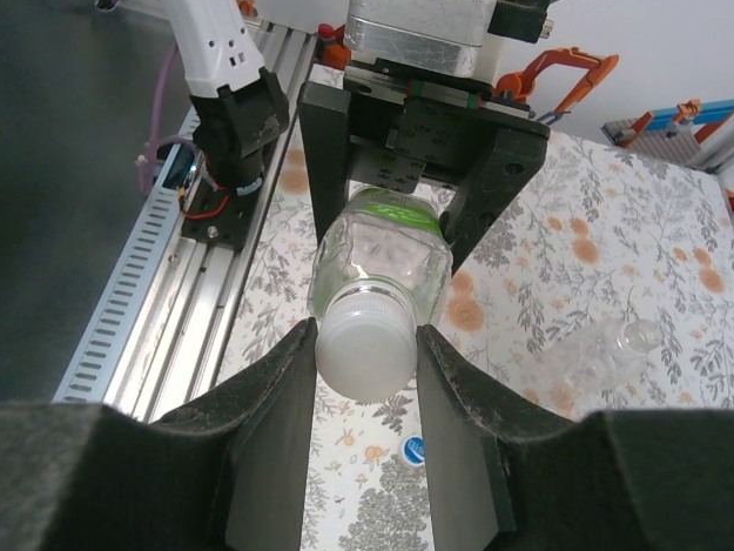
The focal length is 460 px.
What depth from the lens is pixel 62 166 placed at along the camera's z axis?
529 mm

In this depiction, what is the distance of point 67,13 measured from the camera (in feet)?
2.110

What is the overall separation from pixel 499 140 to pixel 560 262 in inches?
18.88

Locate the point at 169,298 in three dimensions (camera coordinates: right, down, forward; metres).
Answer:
(-0.205, 0.024, 0.482)

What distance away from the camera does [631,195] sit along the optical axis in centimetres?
71.2

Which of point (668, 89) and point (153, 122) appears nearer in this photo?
point (153, 122)

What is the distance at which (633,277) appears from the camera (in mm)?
631

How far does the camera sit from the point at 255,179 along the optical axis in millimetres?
545

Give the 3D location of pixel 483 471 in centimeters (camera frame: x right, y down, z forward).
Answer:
(1.5, 2.6, 6.0)

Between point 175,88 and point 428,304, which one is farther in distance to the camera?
point 175,88

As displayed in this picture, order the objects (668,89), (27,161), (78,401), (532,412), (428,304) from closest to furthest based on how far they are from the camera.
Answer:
(532,412) → (428,304) → (78,401) → (27,161) → (668,89)

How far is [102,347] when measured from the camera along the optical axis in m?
0.446

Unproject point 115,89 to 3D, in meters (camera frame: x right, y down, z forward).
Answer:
(-0.326, -0.241, 0.597)

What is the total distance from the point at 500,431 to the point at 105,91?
68.7 cm

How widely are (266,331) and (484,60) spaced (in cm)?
37.5

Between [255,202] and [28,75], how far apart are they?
1.102 ft

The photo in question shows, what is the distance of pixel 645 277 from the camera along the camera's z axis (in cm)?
63.5

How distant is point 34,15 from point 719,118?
1057 millimetres

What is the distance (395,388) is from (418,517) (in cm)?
34.7

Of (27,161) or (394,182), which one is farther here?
(27,161)

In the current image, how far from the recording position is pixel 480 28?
13.2 centimetres

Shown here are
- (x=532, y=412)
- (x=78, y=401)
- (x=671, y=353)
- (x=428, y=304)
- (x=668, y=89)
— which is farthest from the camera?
(x=668, y=89)

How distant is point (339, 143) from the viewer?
19.7cm
